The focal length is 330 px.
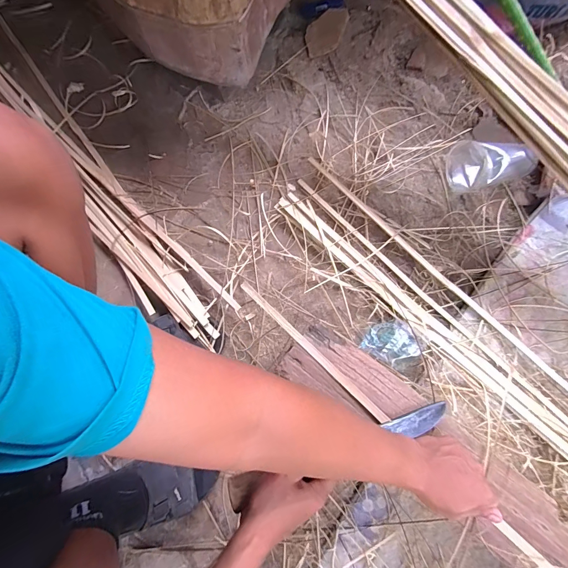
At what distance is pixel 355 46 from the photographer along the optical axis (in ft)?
2.357

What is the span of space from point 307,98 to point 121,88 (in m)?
0.411

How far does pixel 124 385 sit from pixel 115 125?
726 mm

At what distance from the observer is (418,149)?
26.02 inches

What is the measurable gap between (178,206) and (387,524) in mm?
668

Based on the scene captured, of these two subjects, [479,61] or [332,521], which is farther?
[332,521]

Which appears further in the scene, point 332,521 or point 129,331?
point 332,521

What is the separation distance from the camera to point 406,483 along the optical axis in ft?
1.190

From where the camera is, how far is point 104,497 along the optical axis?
436mm

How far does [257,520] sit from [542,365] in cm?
55.4

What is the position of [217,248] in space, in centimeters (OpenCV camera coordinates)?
(-13.0, -6.9, 64.5)

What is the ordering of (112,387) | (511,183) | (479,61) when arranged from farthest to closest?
1. (511,183)
2. (479,61)
3. (112,387)

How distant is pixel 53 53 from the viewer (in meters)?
0.768

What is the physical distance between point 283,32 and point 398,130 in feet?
1.198

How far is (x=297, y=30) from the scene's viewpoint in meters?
0.746

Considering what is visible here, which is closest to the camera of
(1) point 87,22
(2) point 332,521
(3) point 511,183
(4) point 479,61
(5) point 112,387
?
(5) point 112,387

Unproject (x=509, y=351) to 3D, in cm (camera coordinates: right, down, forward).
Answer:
(40.6, 12.2, 59.0)

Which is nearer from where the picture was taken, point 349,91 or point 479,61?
point 479,61

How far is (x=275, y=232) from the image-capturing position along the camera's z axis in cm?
64.8

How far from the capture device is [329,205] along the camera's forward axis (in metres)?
0.649

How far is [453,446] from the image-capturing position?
1.371ft

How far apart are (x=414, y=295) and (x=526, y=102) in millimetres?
330

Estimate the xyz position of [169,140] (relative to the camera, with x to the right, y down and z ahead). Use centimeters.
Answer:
(-24.6, -30.6, 70.2)
